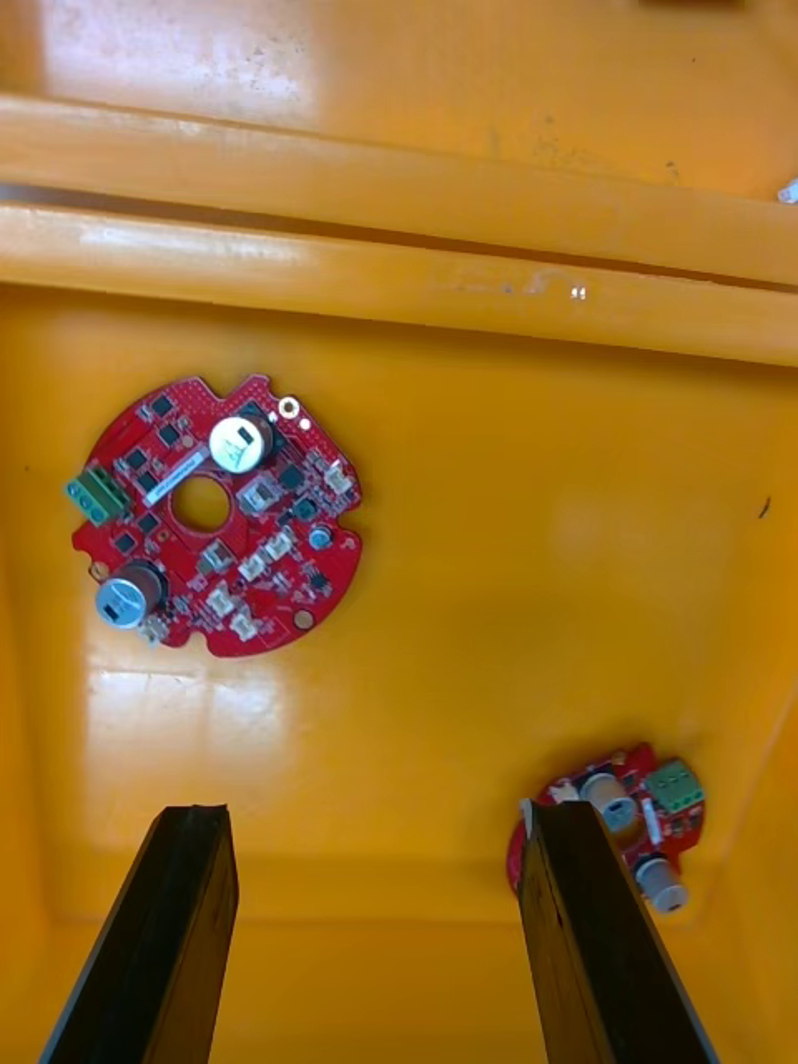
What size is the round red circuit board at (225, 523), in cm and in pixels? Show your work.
Real span ≈ 9.2 cm
Endpoints: (128, 408), (312, 626)
Span in pixels = √((312 − 128)² + (626 − 408)²) = 285 px
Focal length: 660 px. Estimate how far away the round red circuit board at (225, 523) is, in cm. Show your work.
Depth = focal length × real span ÷ span in pixels = 660 × 9.2 ÷ 285 = 21.3 cm
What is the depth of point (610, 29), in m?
0.173
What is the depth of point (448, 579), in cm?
23.3
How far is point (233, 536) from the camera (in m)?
0.212
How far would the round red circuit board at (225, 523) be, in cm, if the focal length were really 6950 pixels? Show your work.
Depth = focal length × real span ÷ span in pixels = 6950 × 9.2 ÷ 285 = 224.4 cm
